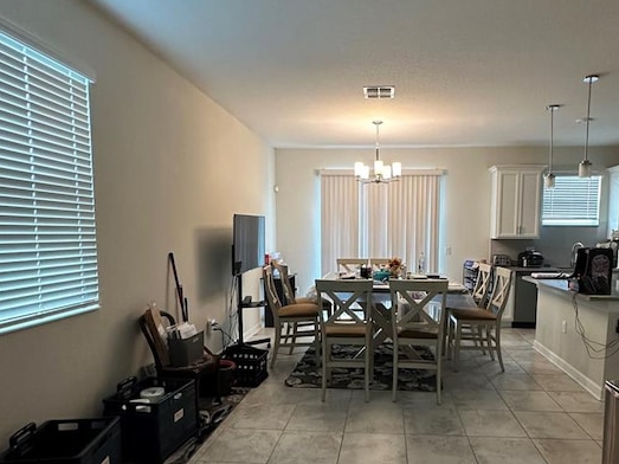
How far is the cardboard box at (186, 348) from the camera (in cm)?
323.2
